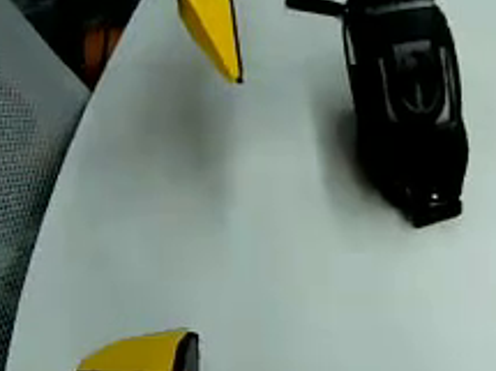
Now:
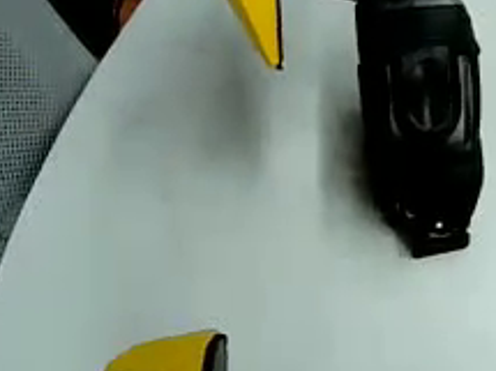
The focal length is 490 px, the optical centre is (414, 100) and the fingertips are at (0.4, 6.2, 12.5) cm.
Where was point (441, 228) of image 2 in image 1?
[437, 198]
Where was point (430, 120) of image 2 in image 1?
[422, 103]
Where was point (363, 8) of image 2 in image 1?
[350, 18]
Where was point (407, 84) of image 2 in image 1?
[399, 72]
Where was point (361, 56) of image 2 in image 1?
[351, 58]
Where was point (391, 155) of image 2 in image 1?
[385, 141]
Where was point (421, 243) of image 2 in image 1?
[420, 213]
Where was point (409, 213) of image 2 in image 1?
[408, 189]
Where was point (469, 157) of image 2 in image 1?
[456, 134]
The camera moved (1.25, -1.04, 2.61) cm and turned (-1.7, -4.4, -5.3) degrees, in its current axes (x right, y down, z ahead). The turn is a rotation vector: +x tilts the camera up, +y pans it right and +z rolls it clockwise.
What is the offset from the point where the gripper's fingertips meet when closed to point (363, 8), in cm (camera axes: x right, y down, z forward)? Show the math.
Match in image 1: (350, 18)
Lens distortion: small
Corrected for the turn = (350, 18) rotated by (1.7, 4.4, 5.3) degrees = (396, 0)
Shift in x = 396 − 363 = 33 px
Pixels from centre = 396 − 414 = -18 px
Depth = (focal length × move right − pixels from centre × move ahead) ÷ shift = (490 × 1.25 − (-18) × 2.61) ÷ 33 = (612.5 − (-46.98)) ÷ 33 = 659.48 ÷ 33 = 20.0 cm
Right of the camera = (x − centre x) × depth ÷ focal length = (363 − 414) × 20.0 ÷ 490 = -2.1 cm
Down from the camera = (y − centre y) × depth ÷ focal length = (8 − 100) × 20.0 ÷ 490 = -3.8 cm
From the fingertips = (right, down, depth) − fingertips = (-2.1, -3.8, 20.0) − (0.4, 6.2, 12.5) = (-2.5, -10.0, 7.5) cm
Is that point where the fingertips would close? no
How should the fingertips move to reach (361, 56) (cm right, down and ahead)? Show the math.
Match in image 1: (351, 58)
Lens distortion: small
Corrected for the turn = (351, 58) rotated by (1.7, 4.4, 5.3) degrees = (394, 40)
Shift in x = 394 − 361 = 33 px
Pixels from centre = 394 − 414 = -20 px
Depth = (focal length × move right − pixels from centre × move ahead) ÷ shift = (490 × 1.25 − (-20) × 2.61) ÷ 33 = (612.5 − (-52.2)) ÷ 33 = 664.7 ÷ 33 = 20.1 cm
Right of the camera = (x − centre x) × depth ÷ focal length = (361 − 414) × 20.1 ÷ 490 = -2.2 cm
Down from the camera = (y − centre y) × depth ÷ focal length = (56 − 100) × 20.1 ÷ 490 = -1.8 cm
From the fingertips = (right, down, depth) − fingertips = (-2.2, -1.8, 20.1) − (0.4, 6.2, 12.5) = (-2.6, -8.0, 7.6) cm
Is that point where the fingertips would close? no
